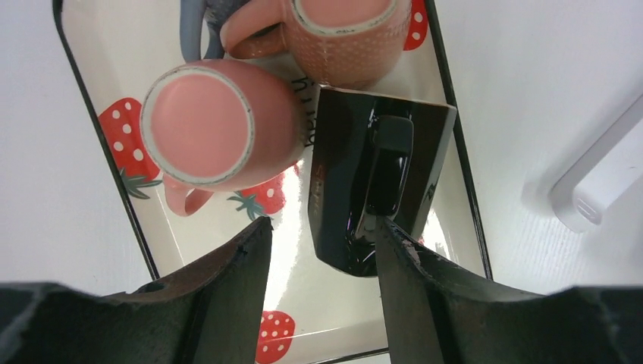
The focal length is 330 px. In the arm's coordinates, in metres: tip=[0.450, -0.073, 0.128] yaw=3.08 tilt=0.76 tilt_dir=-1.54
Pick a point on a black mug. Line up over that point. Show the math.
Black mug: at (382, 134)
Where the gripper would land: (330, 203)
Offset right in the image ≈ 0.030 m
Offset up in the image ≈ 0.041 m
Image right, in the arm's axes = (cos(yaw), sin(yaw)) = (cos(3.08), sin(3.08)) = (-0.998, 0.062)
Image up, in the arm's axes = (-sin(yaw), cos(yaw)) = (-0.062, -0.998)
Move = offset right × image right + offset up × image up = 0.030 × (-0.998, 0.062) + 0.041 × (-0.062, -0.998) = (-0.032, -0.039) m
New position = tip + move = (0.450, -0.073) + (-0.032, -0.039) = (0.418, -0.112) m
Length of the move = √((-0.032)² + (-0.039)²) = 0.050 m
Lined up already (within 0.02 m)? 0.050 ≥ 0.02, so no
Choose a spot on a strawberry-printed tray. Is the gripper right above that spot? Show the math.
Strawberry-printed tray: at (322, 320)
Where the gripper would land: (330, 203)
Offset right in the image ≈ -0.011 m
Offset up in the image ≈ -0.114 m
Image right, in the arm's axes = (cos(yaw), sin(yaw)) = (cos(3.08), sin(3.08)) = (-0.998, 0.062)
Image up, in the arm's axes = (-sin(yaw), cos(yaw)) = (-0.062, -0.998)
Move = offset right × image right + offset up × image up = -0.011 × (-0.998, 0.062) + (-0.114) × (-0.062, -0.998) = (0.018, 0.113) m
New position = tip + move = (0.450, -0.073) + (0.018, 0.113) = (0.468, 0.040) m
Length of the move = √(0.018² + 0.113²) = 0.114 m
Lined up (within 0.02 m)? 0.114 ≥ 0.02, so no
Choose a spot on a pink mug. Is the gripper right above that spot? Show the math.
Pink mug: at (224, 130)
Where the gripper would land: (330, 203)
Offset right in the image ≈ -0.047 m
Offset up in the image ≈ 0.042 m
Image right, in the arm's axes = (cos(yaw), sin(yaw)) = (cos(3.08), sin(3.08)) = (-0.998, 0.062)
Image up, in the arm's axes = (-sin(yaw), cos(yaw)) = (-0.062, -0.998)
Move = offset right × image right + offset up × image up = -0.047 × (-0.998, 0.062) + 0.042 × (-0.062, -0.998) = (0.044, -0.045) m
New position = tip + move = (0.450, -0.073) + (0.044, -0.045) = (0.494, -0.118) m
Length of the move = √(0.044² + (-0.045)²) = 0.063 m
Lined up (within 0.02 m)? 0.063 ≥ 0.02, so no
